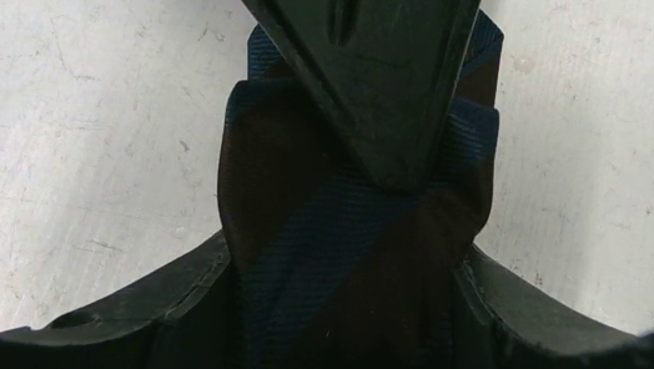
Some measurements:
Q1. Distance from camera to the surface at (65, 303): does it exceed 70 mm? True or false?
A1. True

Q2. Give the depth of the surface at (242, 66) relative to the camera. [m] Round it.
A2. 0.17 m

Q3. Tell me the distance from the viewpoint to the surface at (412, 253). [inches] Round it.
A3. 4 in

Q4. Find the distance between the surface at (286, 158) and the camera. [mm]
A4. 107 mm

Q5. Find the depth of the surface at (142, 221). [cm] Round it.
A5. 16 cm

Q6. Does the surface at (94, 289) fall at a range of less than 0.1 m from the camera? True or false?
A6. False

